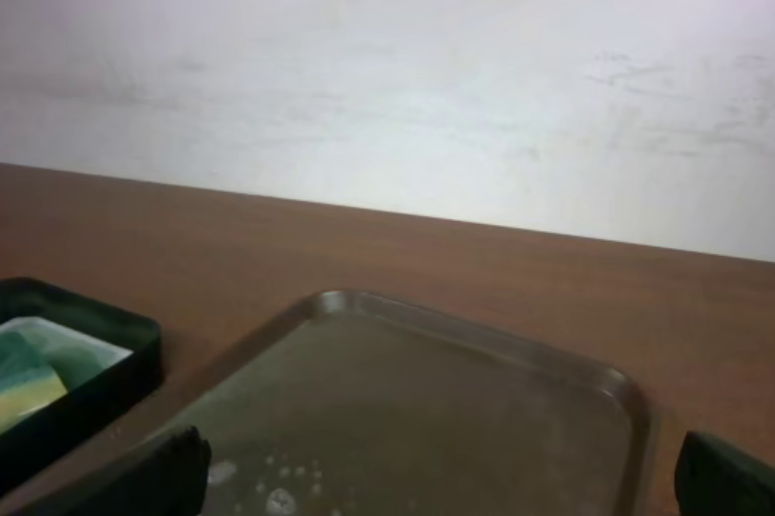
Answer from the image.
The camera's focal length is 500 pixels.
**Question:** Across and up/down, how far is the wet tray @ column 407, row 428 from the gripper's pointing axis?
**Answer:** The gripper should go 2.2 cm left and 16.0 cm down.

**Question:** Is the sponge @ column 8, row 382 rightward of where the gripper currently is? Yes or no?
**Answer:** no

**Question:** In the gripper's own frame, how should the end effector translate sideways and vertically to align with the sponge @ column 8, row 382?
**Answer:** To line the gripper up with the sponge @ column 8, row 382 in its own frame, it should move 28.2 cm left and 12.7 cm down.

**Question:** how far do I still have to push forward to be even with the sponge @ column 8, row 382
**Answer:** Still 18.6 cm.

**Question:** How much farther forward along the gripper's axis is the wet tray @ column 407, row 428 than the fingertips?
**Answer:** Estimated 18.4 cm.

